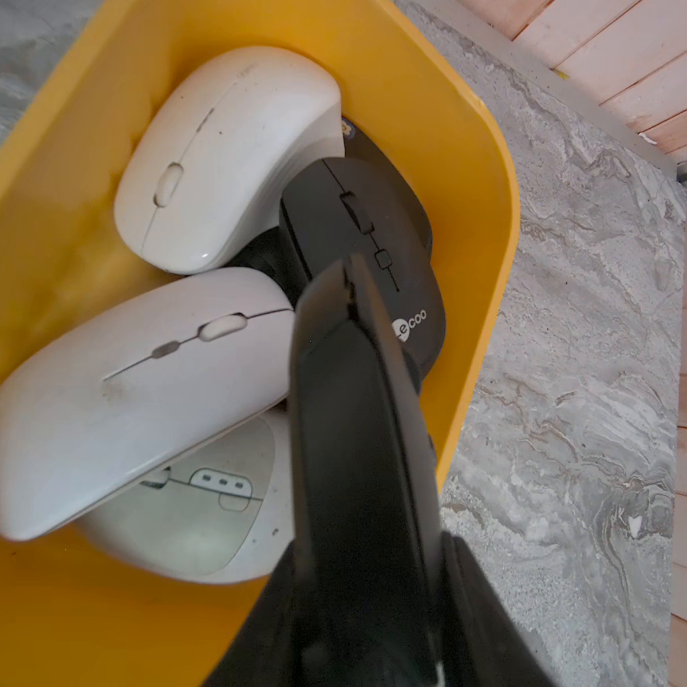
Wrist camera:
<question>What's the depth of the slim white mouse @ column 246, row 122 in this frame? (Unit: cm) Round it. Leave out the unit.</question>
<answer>14</answer>
